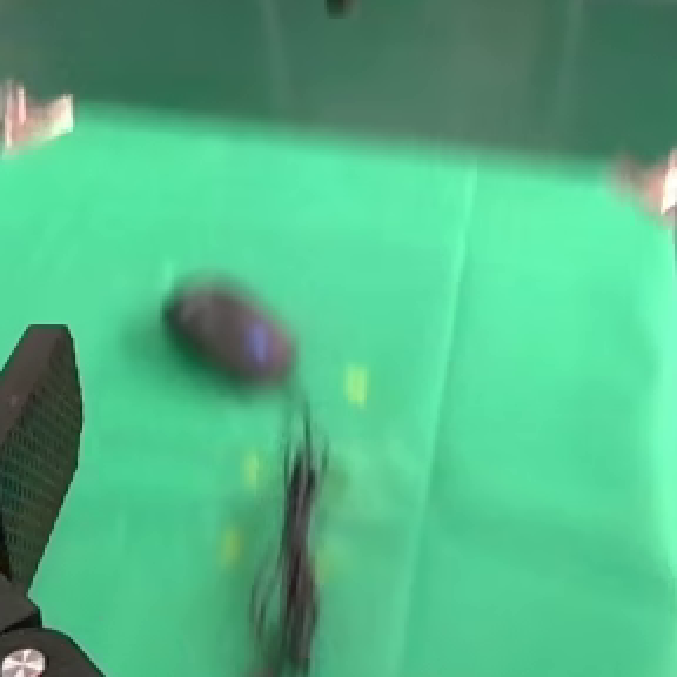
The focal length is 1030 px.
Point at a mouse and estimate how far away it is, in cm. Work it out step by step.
Location: (226, 327)
Edge pixels: (171, 298), (293, 368)
Apparent size = √((293 − 171)² + (368 − 298)²) = 141 px
Physical size ≈ 9.6 cm
Distance = focal length × physical size ÷ apparent size = 1030 × 9.6 ÷ 141 = 70.1 cm
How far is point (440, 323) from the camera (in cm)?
71.9
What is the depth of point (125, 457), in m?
0.639
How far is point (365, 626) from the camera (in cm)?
56.0
